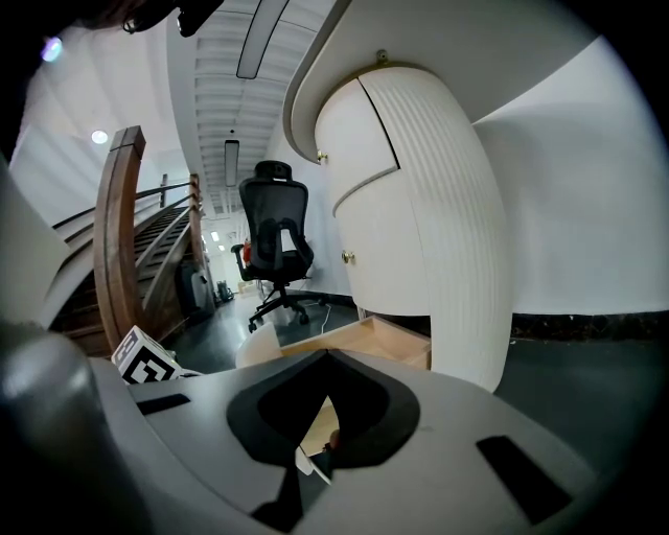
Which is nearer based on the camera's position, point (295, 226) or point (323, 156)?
point (323, 156)

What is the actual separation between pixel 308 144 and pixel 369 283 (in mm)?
433

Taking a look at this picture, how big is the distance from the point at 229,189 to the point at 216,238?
1418 mm

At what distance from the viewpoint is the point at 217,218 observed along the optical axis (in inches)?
145.46

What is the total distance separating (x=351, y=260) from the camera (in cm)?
30.4

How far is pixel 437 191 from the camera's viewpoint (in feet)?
0.563

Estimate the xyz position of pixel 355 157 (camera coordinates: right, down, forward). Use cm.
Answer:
(3.7, -18.3, 22.2)

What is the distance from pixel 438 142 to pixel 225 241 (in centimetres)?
482.7

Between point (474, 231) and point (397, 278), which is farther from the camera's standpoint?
point (397, 278)

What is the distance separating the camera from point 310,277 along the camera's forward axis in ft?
5.037

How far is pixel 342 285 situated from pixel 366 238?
92.3 cm

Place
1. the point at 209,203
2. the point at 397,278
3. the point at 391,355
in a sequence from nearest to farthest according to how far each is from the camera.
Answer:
the point at 397,278 < the point at 391,355 < the point at 209,203

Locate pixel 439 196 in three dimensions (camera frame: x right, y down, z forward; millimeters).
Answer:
(139, -96, 172)

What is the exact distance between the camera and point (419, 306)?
21.3cm

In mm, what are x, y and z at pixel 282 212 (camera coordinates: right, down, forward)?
(-351, -404, 1036)

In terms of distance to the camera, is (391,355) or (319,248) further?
(319,248)

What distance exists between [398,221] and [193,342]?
140.7 centimetres

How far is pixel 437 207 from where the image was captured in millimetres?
176

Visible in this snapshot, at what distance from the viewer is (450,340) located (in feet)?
0.637

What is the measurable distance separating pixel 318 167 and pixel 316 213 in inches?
14.89

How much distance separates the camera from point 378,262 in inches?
9.81

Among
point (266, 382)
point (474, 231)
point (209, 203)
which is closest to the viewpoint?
point (266, 382)

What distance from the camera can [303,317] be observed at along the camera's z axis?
0.967m
